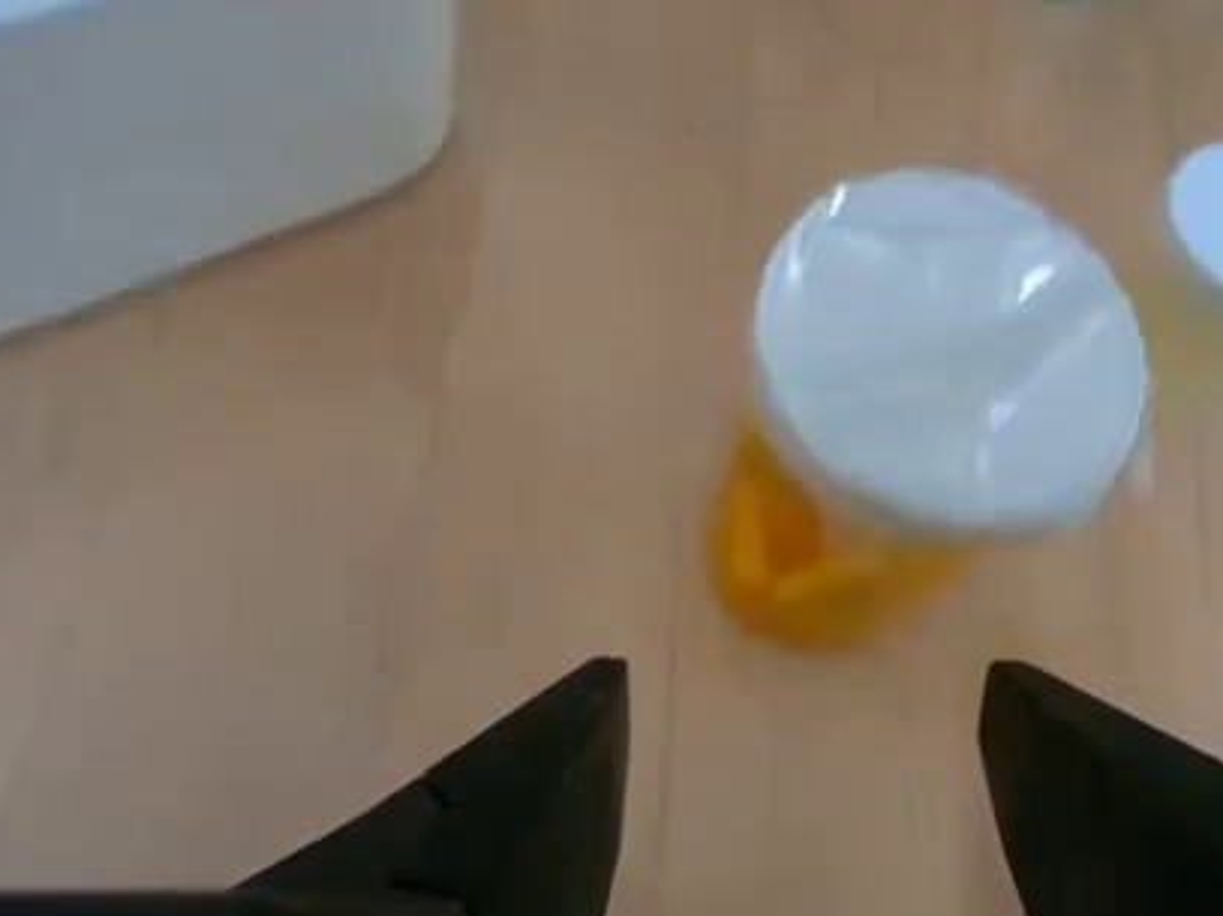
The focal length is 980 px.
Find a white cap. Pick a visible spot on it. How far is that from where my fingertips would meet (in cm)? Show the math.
Where the fingertips would meet: pixel (805, 721), depth: about 11.0 cm
White cap: pixel (951, 349), depth: about 10.6 cm
Ahead = object depth - fingertip depth = 10.6 - 11.0 = -0.4 cm
Right of the fingertips: about 1.6 cm
Down from the fingertips: about -4.1 cm
Straight-line distance = sqrt(ahead^2 + right^2 + down^2) = sqrt((-0.4)^2 + 1.6^2 + (-4.1)^2) = 4.4 cm
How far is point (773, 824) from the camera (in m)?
0.151
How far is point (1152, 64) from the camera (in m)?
0.224
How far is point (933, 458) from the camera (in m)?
0.102
